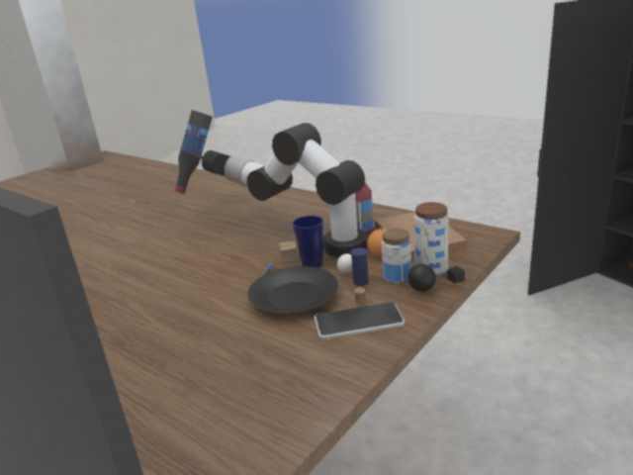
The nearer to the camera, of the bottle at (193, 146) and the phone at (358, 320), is the phone.
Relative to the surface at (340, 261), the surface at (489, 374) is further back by 76.2 cm.
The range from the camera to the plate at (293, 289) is 112.5 cm.
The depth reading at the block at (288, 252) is 123.1 cm.
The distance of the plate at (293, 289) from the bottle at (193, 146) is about 57.4 cm.
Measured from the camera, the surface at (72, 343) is 40.5 cm away.
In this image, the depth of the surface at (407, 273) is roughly 110.7 cm.
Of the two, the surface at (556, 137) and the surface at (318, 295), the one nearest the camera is the surface at (318, 295).
